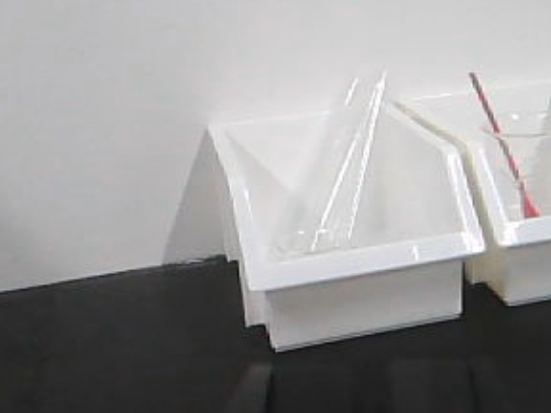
the camera and the spot at pixel (75, 301) more than 49 cm apart? -> yep
How far is the spot at pixel (155, 337) to the spot at pixel (391, 297) in centimeters? Number only. -> 16.6
Looking at this photo, what's the depth of the spot at pixel (104, 140) in centimeters? Number only. -> 76.5
What's the distance from my viewpoint to the spot at pixel (119, 67) in centimeters? Number only. -> 75.2
How far from the camera would you say the spot at pixel (391, 297) is in centimeters? Number only. -> 60.9
Distance of the spot at pixel (477, 106) from the lens in centimeters? Number only. -> 79.9
